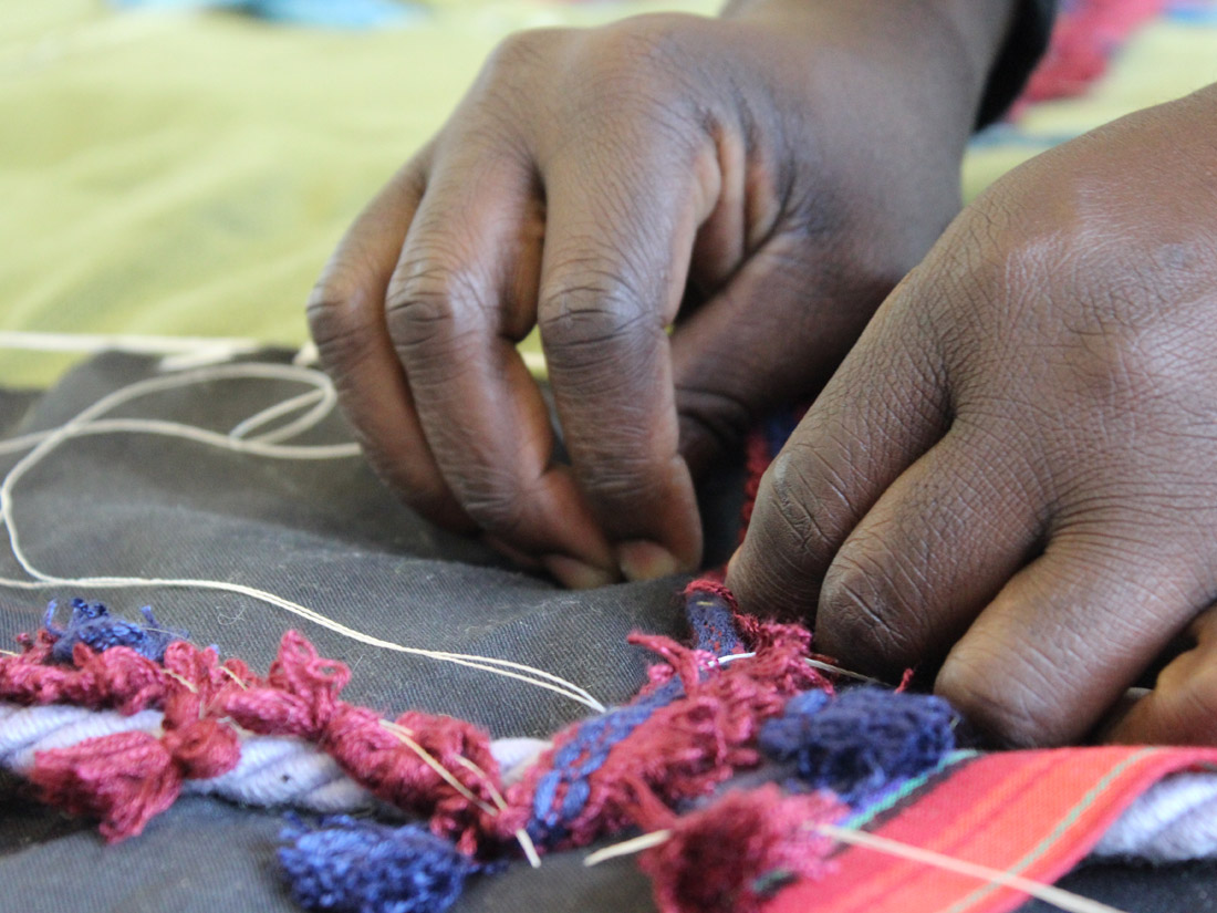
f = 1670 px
> In this picture, how far from the camera is the blue yarn @ (860, 738)?
A) 10.0 centimeters
B) 6.7 centimeters
C) 14.9 centimeters
D) 22.2 centimeters
D
> I want to know how far the purple yarn knot @ (107, 632) is from the red yarn tuft @ (370, 740).
A) 7.1 centimeters
B) 4.8 centimeters
B
> Which is the more distant of the point at (411, 411) and the purple yarn knot @ (107, 632)?
A) the point at (411, 411)
B) the purple yarn knot @ (107, 632)
A
> nearer the camera? the red yarn tuft @ (370, 740) or the point at (330, 493)
A) the point at (330, 493)
B) the red yarn tuft @ (370, 740)
B
